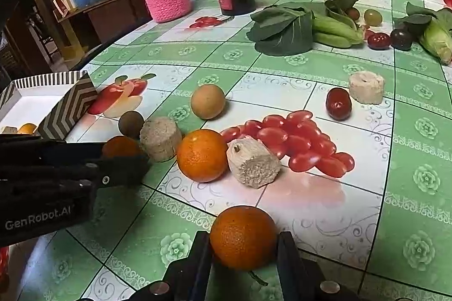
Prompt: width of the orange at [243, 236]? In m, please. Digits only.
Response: 0.029

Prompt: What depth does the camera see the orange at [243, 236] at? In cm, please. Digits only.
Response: 10.5

